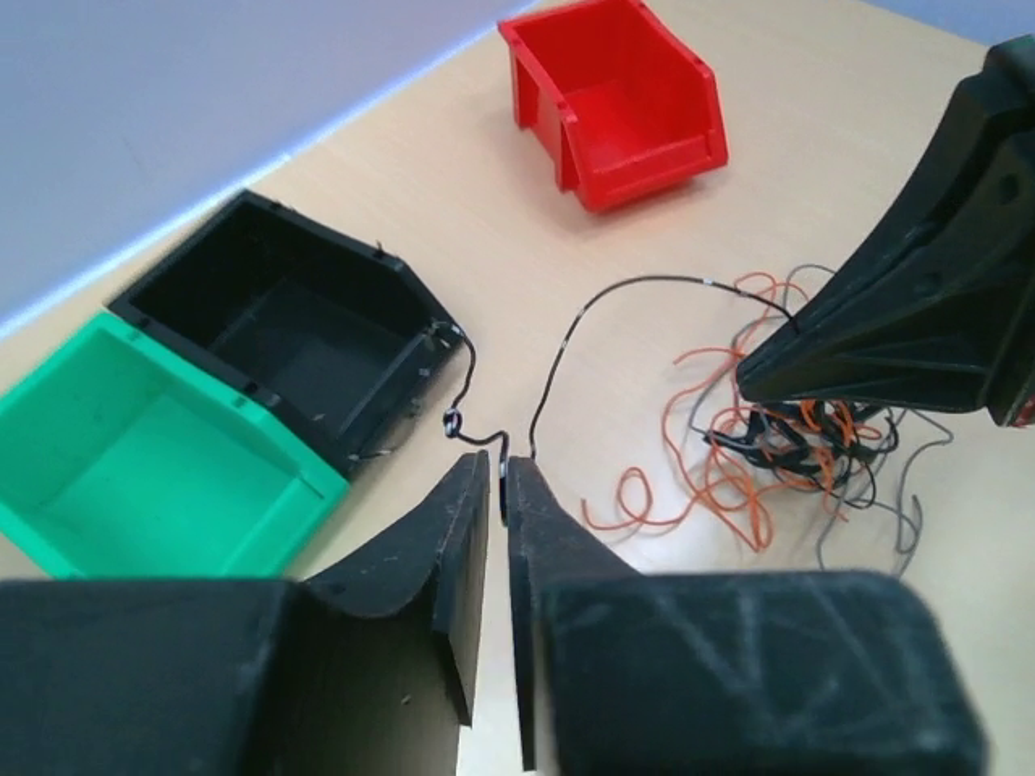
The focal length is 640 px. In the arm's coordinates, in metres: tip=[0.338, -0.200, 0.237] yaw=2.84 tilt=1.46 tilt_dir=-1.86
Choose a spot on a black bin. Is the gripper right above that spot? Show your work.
Black bin: pixel (317, 324)
Spot straight below the gripper: (541, 655)
Offset right in the image ~ -0.160 m
Offset up in the image ~ 0.228 m
Image right, in the arm's axes = (cos(yaw), sin(yaw)) = (cos(2.84), sin(2.84)) = (-0.955, 0.297)
Image up, in the arm's axes = (-sin(yaw), cos(yaw)) = (-0.297, -0.955)
Move = offset right * image right + offset up * image up = -0.160 * (-0.955, 0.297) + 0.228 * (-0.297, -0.955) = (0.085, -0.265) m
New position = tip + move = (0.338, -0.200) + (0.085, -0.265) = (0.423, -0.465) m
Distance to move = sqrt(0.085**2 + (-0.265)**2) = 0.278 m
Lined up (within 0.02 m)? 0.278 >= 0.02, so no
